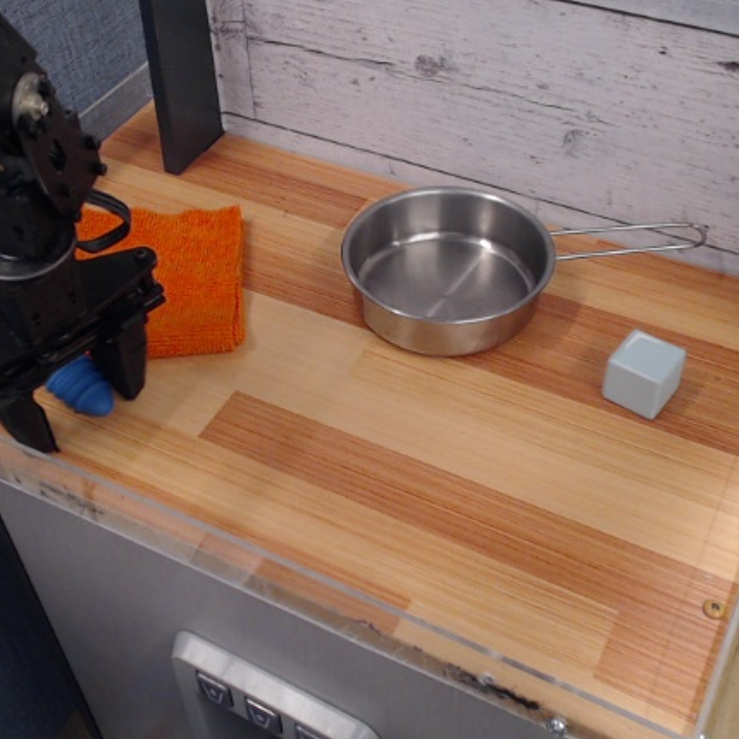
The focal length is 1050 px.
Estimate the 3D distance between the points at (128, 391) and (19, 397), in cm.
6.1
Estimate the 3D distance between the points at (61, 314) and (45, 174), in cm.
7.8
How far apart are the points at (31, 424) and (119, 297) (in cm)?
6.3
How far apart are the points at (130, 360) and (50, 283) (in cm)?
6.8
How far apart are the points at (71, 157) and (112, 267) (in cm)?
8.1
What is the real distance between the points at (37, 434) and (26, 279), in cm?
8.9
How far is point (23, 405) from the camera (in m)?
0.412
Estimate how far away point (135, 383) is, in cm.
46.1
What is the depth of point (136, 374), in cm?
45.8
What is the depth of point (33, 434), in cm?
42.9
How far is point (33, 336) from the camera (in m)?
0.398
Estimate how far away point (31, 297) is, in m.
0.384
